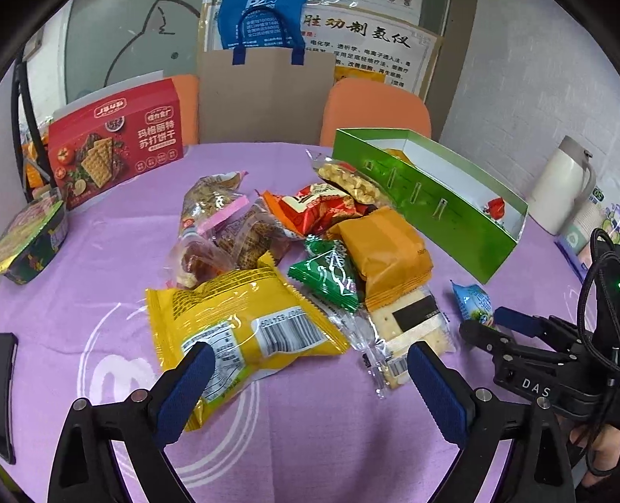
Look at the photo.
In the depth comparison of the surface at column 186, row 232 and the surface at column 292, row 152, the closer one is the surface at column 186, row 232.
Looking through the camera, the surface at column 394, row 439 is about 115 mm away.
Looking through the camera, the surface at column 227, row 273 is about 140 mm away.
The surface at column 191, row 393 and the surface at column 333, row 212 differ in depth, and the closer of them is the surface at column 191, row 393.
